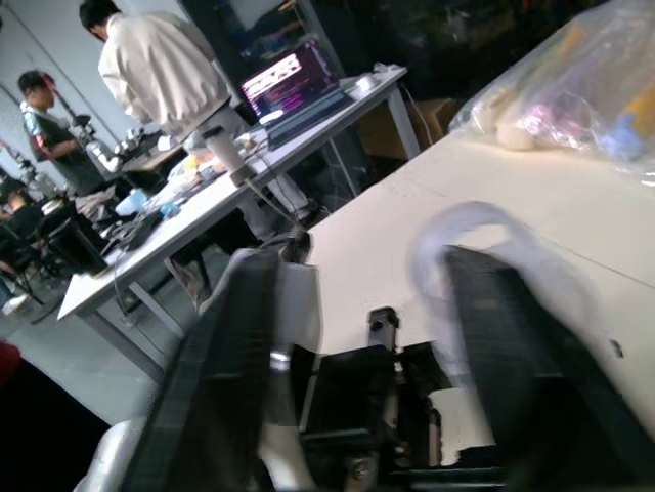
pixel (285, 130) distance to camera ... 1.56 m
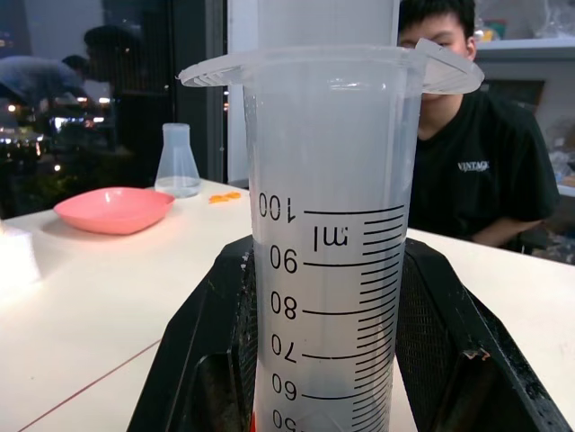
pixel (106, 199) distance to camera ... 0.62 m
